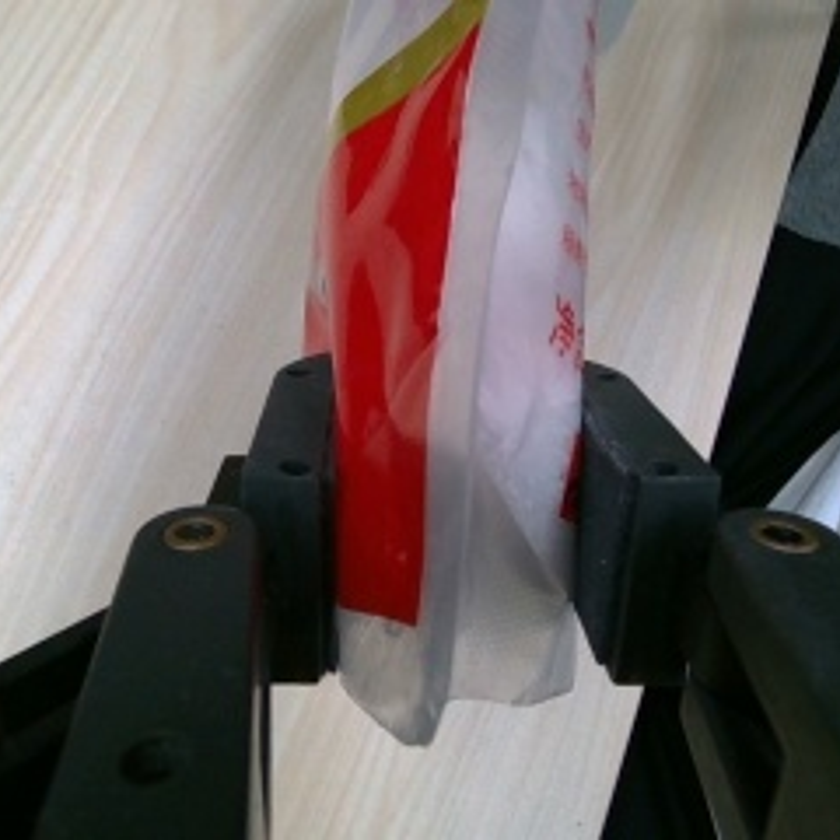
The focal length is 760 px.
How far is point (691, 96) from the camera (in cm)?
33.7
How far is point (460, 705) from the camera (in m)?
0.26
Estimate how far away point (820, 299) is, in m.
0.39
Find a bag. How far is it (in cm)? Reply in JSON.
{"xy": [442, 292], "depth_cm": 8.3}
